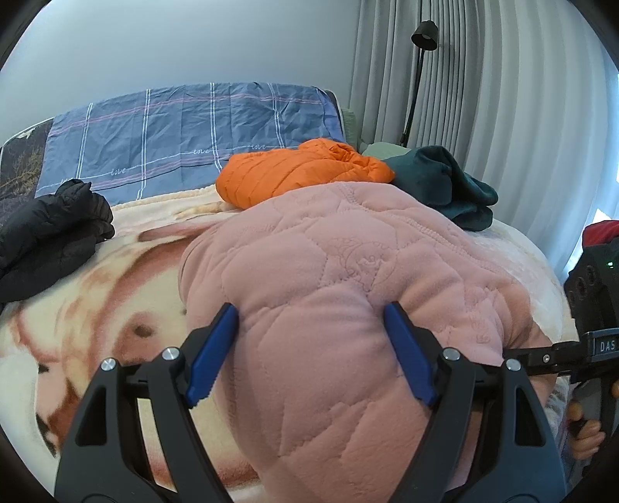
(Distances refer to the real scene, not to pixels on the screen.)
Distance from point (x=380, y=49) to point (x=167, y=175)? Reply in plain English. I get 141.2 centimeters.
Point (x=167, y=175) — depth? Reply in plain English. That's 75.1 centimeters.
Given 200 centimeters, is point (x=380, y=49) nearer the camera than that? Yes.
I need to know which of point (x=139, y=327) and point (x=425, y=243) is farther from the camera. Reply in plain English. Point (x=139, y=327) is the more distant one.
